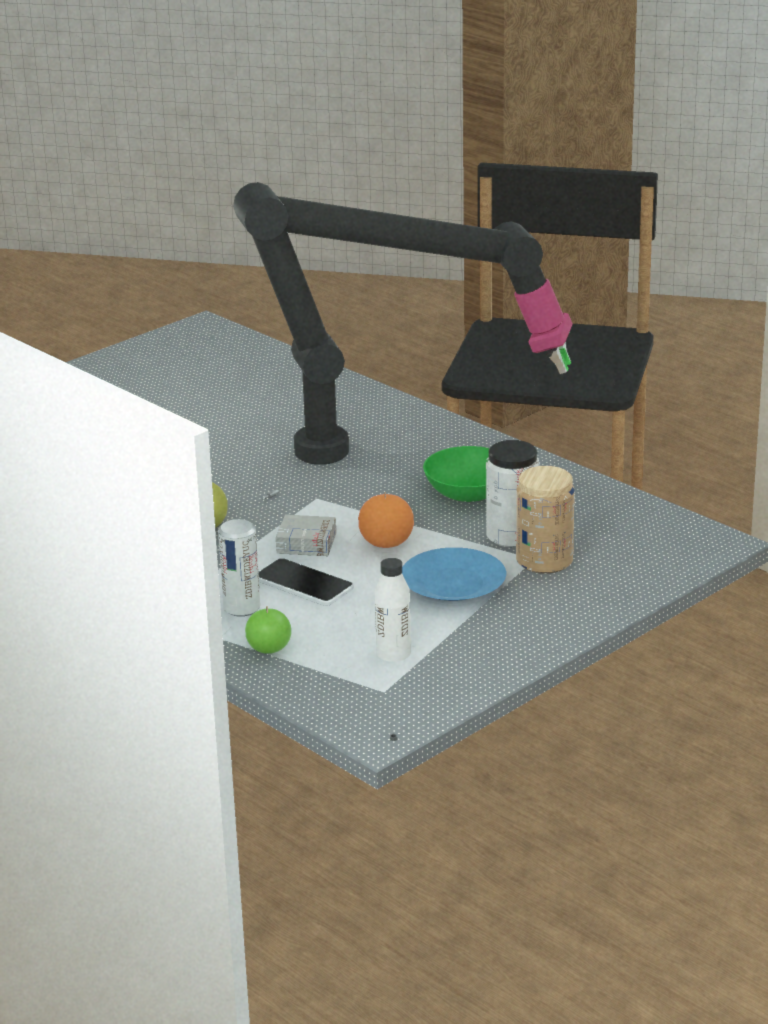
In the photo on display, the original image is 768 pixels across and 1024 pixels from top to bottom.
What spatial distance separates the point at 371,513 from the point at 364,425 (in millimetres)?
443

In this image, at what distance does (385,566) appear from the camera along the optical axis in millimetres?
2854

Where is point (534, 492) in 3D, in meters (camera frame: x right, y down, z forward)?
(0.217, -0.028, 3.050)

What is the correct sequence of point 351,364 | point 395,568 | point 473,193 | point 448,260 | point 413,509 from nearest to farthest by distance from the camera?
point 395,568 → point 413,509 → point 473,193 → point 351,364 → point 448,260

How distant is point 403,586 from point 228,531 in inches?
10.84

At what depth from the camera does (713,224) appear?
6289 millimetres

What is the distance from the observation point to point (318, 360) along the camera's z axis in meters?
3.359

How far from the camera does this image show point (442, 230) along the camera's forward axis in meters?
3.368

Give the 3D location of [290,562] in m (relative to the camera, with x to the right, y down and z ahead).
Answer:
(-0.139, 0.075, 3.142)

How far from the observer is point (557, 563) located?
122.04 inches

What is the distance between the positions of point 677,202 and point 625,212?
1429 mm

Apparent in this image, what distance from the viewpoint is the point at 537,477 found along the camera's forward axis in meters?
3.077

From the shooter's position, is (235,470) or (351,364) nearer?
(235,470)

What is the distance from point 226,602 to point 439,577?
31.9cm

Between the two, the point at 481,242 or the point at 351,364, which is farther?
the point at 351,364

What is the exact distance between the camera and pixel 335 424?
3.445 m

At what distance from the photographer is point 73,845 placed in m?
2.792
